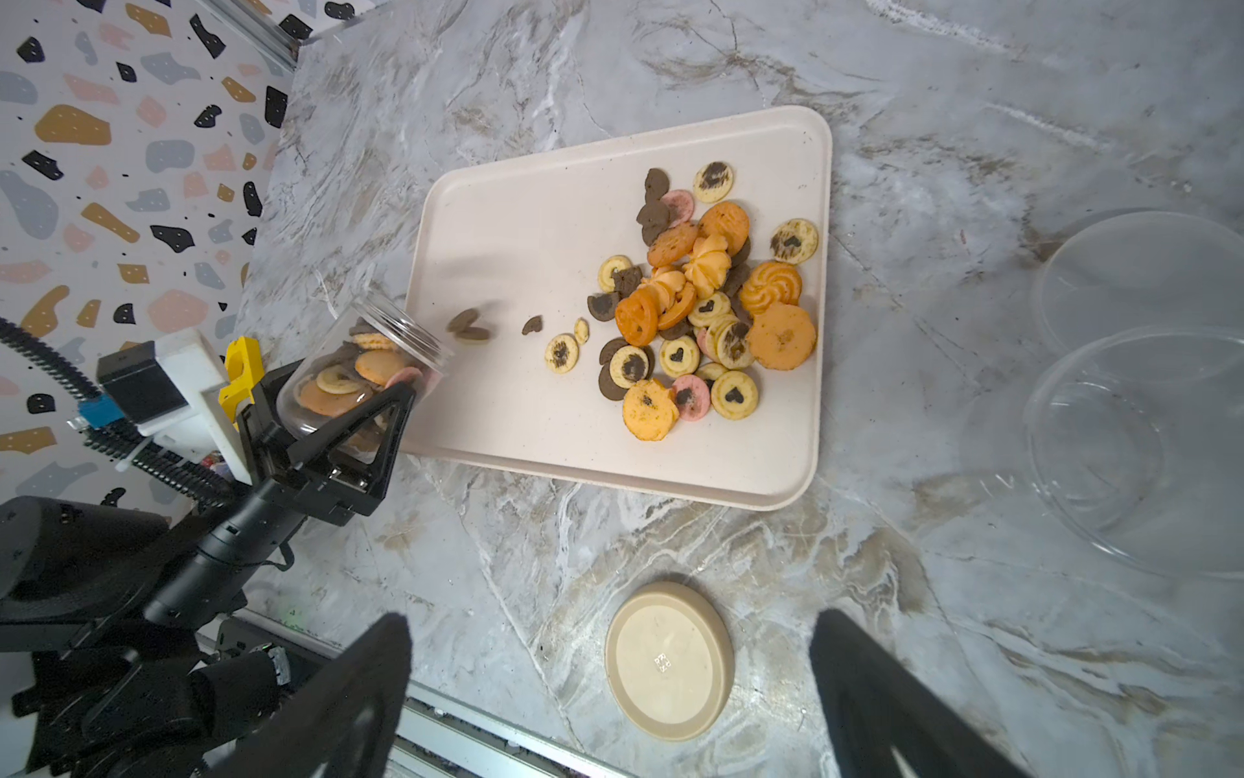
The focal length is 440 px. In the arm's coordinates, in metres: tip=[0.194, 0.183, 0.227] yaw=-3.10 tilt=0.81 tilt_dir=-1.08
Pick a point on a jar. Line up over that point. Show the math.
Jar: pixel (378, 349)
Going straight down, the gripper lands at: (750, 548)
Offset right in the picture ~ -0.228 m
Offset up in the picture ~ 0.123 m
Picture right, in the arm's axes = (cos(yaw), sin(yaw)) = (cos(-3.10), sin(-3.10)) = (-0.999, -0.042)
Picture up, in the arm's axes = (-sin(yaw), cos(yaw)) = (0.042, -0.999)
Move = offset right * picture right + offset up * picture up = -0.228 * (-0.999, -0.042) + 0.123 * (0.042, -0.999) = (0.233, -0.113) m
Target = tip + move = (0.194, 0.183) + (0.233, -0.113) = (0.427, 0.070) m
Length of the move = sqrt(0.233**2 + (-0.113)**2) = 0.259 m
Lined up before the move (within 0.02 m)? 0.259 >= 0.02, so no
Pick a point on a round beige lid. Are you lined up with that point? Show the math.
Round beige lid: pixel (667, 644)
Going straight down, the gripper lands at: (750, 548)
Offset right in the picture ~ -0.051 m
Offset up in the picture ~ -0.054 m
Picture right, in the arm's axes = (cos(yaw), sin(yaw)) = (cos(-3.10), sin(-3.10)) = (-0.999, -0.042)
Picture up, in the arm's axes = (-sin(yaw), cos(yaw)) = (0.042, -0.999)
Move = offset right * picture right + offset up * picture up = -0.051 * (-0.999, -0.042) + (-0.054) * (0.042, -0.999) = (0.049, 0.056) m
Target = tip + move = (0.194, 0.183) + (0.049, 0.056) = (0.243, 0.239) m
Length of the move = sqrt(0.049**2 + 0.056**2) = 0.074 m
Lined up (within 0.02 m)? 0.074 >= 0.02, so no
